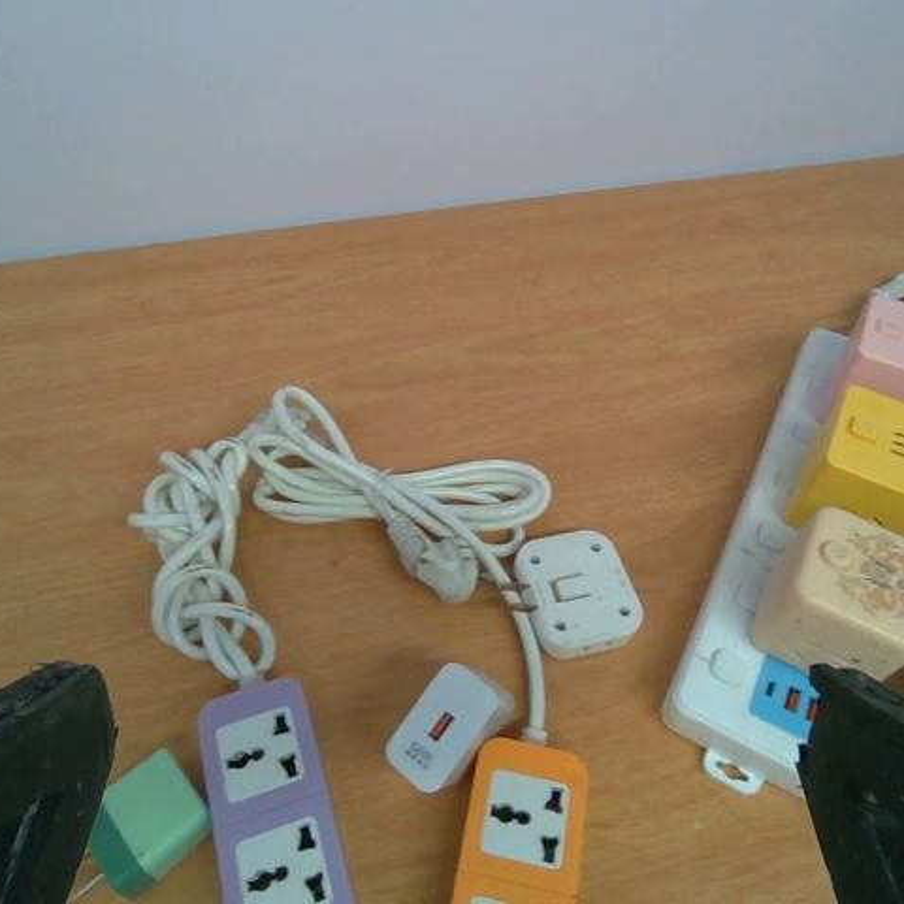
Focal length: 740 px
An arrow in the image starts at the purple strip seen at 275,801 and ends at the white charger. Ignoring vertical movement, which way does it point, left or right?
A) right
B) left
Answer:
A
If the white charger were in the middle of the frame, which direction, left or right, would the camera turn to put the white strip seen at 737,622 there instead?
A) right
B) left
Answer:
A
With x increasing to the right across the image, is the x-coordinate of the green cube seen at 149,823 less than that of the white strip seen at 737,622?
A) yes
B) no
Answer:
A
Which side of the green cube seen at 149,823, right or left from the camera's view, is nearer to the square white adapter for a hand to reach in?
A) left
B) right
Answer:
B
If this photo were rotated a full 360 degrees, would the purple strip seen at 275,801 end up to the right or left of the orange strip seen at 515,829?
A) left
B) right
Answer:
A
